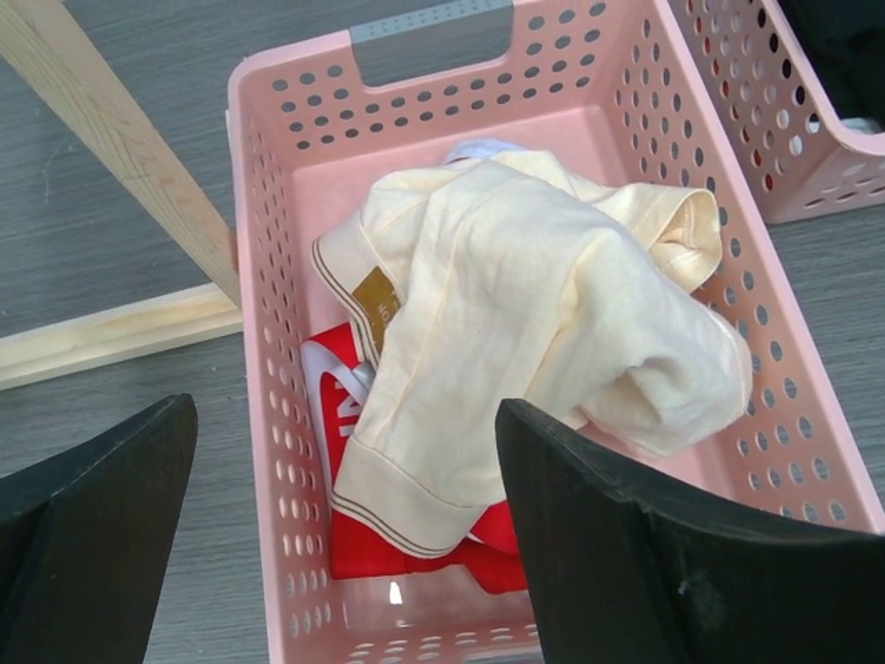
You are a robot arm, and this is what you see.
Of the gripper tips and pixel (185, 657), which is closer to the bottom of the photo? pixel (185, 657)
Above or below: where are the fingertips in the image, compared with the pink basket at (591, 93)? below
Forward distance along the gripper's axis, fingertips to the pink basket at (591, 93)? about 24.3 centimeters
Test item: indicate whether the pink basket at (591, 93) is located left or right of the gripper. right
